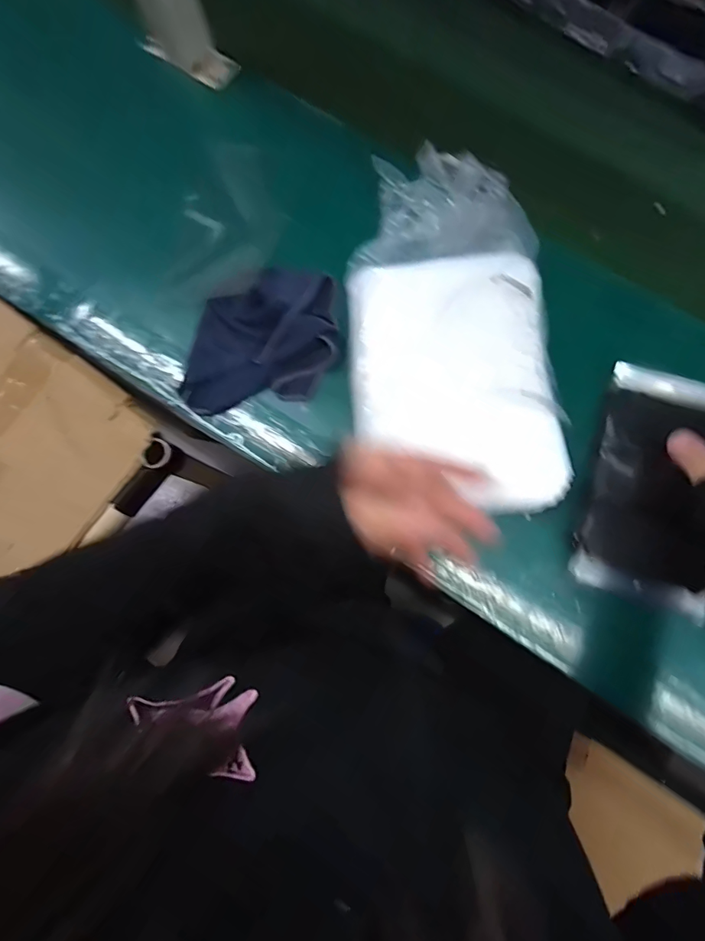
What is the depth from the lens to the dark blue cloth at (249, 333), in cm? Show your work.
Edge pixels: (190, 350), (340, 350)
Actual size across the view: about 14.0 cm
Apparent size = 340 - 190 = 150 px
Focal length: about 440 px
Distance from the camera = focal length * actual size / apparent size = 440 * 14.0 / 150 = 41.1 cm
